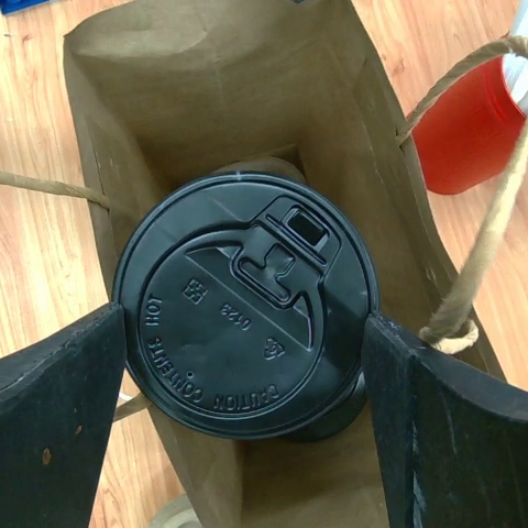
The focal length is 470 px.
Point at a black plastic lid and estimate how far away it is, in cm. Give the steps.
Position in the image: (245, 283)
Edges: (221, 175), (275, 436)
Size in the image = √((275 - 221)² + (436 - 175)²) = 267 px
Real size ≈ 8.2 cm
Distance = focal length × real size / size in the image = 470 × 8.2 / 267 = 14.4 cm
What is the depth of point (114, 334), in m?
0.134
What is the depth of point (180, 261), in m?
0.147
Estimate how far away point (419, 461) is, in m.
0.091
